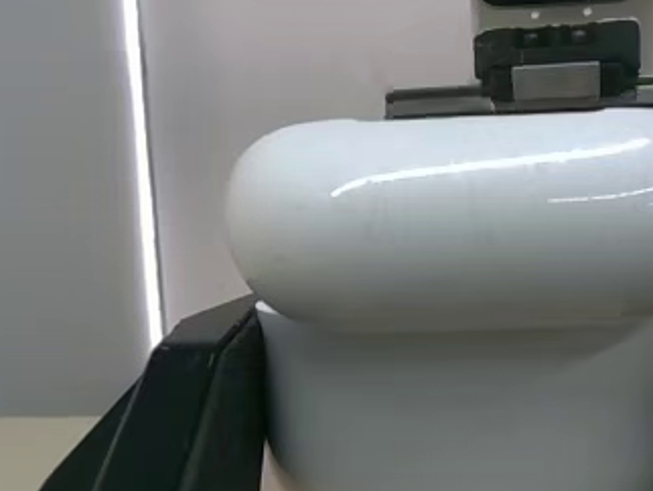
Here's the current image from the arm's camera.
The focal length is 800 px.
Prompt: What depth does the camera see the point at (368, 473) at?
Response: Approximately 0.091 m.

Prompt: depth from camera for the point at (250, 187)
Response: Approximately 0.080 m.

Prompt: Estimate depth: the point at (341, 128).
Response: Approximately 0.084 m.

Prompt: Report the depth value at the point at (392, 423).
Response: Approximately 0.089 m.

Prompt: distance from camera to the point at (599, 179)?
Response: Approximately 0.073 m.

